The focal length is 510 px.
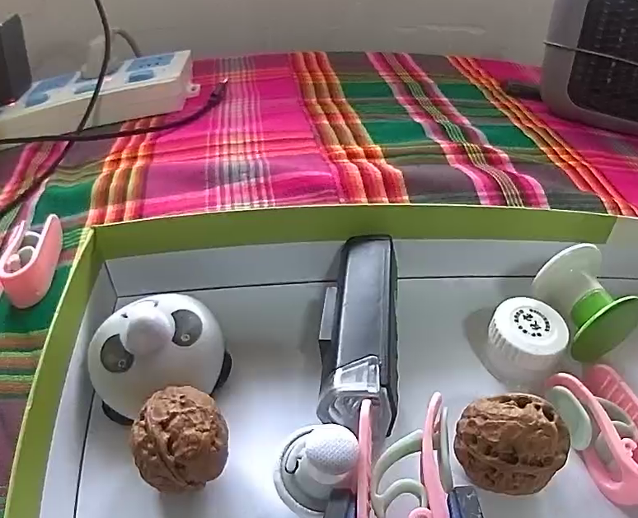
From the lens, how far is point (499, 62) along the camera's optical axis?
0.464 m

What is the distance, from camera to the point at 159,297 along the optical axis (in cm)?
15.9

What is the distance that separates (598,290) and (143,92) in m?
0.303

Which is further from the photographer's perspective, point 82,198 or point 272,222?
point 82,198

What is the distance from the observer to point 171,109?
13.28 inches

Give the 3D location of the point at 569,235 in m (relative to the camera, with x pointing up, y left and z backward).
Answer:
(0.013, -0.100, -0.188)

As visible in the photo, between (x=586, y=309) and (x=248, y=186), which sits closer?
(x=586, y=309)

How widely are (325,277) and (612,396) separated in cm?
11.2

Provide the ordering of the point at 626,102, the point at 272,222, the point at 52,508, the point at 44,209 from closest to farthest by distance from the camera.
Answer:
the point at 52,508 → the point at 272,222 → the point at 44,209 → the point at 626,102

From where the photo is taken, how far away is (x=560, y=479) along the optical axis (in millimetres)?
131

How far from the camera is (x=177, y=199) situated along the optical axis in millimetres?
246

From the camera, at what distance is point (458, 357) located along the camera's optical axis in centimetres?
16.9

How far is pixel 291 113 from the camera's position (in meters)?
0.331

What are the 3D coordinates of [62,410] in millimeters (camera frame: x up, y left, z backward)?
(-40, 77, -132)

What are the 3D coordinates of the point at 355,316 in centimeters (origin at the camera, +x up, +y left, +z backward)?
(-1.7, -1.1, -14.7)

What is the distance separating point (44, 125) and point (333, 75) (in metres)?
0.223

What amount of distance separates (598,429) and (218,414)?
0.367 ft

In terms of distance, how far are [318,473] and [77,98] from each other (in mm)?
314

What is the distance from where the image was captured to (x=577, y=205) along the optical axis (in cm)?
24.8

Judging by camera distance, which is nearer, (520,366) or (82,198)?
(520,366)

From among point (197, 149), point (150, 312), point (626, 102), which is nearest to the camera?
point (150, 312)

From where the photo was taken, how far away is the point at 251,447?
0.466 feet

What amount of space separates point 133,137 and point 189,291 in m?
0.167
